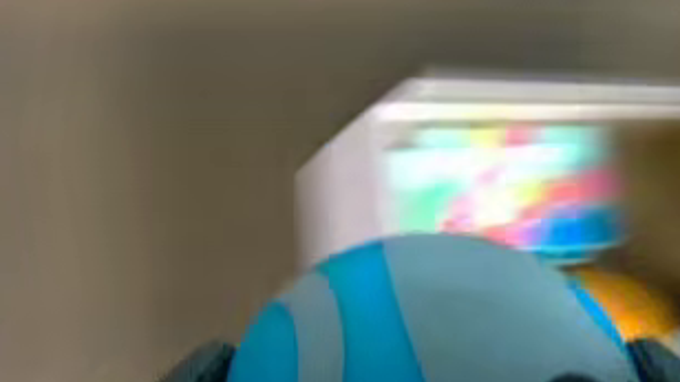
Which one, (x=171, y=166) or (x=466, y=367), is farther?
(x=171, y=166)

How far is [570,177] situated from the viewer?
0.988 ft

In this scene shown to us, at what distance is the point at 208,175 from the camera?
0.318 meters

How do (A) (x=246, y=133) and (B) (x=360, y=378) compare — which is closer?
(B) (x=360, y=378)

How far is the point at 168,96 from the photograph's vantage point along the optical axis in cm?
31.8

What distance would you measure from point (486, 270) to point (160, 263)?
0.779ft

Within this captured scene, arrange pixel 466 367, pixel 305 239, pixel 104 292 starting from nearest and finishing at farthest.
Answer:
pixel 466 367 < pixel 104 292 < pixel 305 239

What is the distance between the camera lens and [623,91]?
281 millimetres

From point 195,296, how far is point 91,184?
0.061 meters

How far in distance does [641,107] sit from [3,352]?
275 millimetres

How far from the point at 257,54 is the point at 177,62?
35 millimetres

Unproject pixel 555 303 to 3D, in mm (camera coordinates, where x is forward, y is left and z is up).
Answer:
(85, -26, -13)

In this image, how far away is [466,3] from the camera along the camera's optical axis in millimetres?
372

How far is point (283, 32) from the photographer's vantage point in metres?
0.339

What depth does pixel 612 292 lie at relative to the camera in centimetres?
30.6

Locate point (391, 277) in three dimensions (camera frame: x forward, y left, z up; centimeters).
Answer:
(8.6, -0.6, -1.0)

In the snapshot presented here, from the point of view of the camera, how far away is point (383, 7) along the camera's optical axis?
1.170 feet

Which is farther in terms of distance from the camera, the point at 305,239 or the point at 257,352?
the point at 305,239

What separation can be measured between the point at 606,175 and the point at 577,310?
9.43 inches

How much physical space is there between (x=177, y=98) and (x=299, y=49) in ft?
0.197

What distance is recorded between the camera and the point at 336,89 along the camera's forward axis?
342 mm

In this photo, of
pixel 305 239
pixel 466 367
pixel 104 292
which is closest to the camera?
pixel 466 367

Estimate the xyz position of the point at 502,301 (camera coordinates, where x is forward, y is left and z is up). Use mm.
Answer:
(83, -19, -13)
